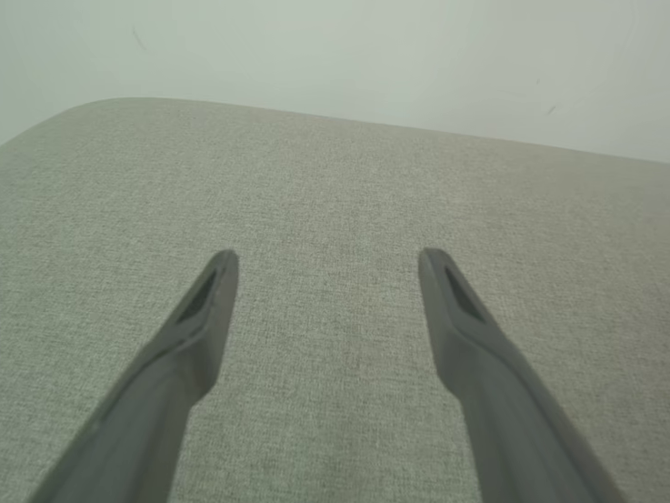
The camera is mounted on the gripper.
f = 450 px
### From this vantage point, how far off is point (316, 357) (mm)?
207 mm.

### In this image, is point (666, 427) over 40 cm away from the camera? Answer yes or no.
No.

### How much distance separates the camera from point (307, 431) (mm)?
182 mm.

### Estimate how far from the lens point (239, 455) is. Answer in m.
0.173 m.

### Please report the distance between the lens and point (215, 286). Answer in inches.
3.7 in.

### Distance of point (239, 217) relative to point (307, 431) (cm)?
14.7 cm.

